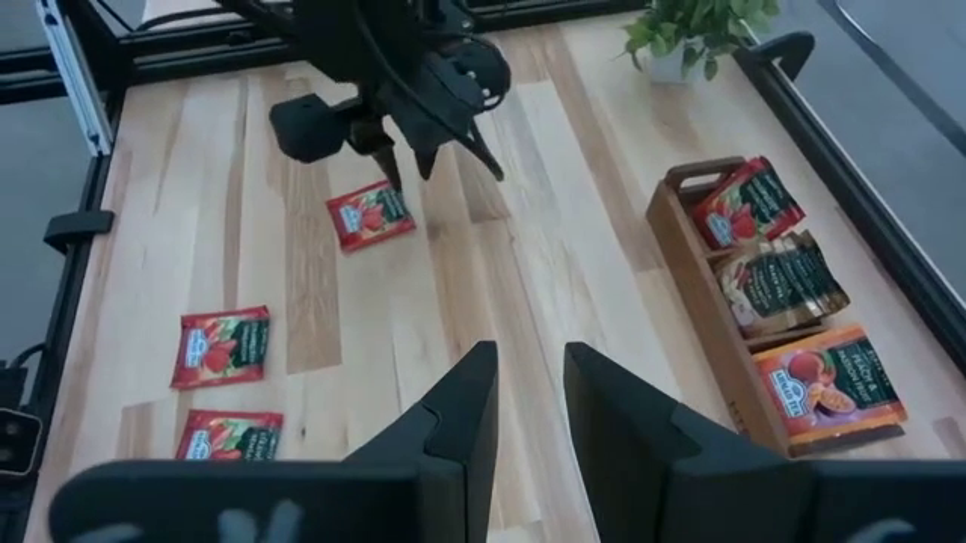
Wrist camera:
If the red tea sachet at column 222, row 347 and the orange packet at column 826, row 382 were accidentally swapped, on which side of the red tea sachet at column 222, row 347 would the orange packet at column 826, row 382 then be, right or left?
Left.

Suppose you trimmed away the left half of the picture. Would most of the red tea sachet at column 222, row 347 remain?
No.

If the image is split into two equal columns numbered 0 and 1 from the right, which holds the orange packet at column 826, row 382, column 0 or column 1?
Column 0.

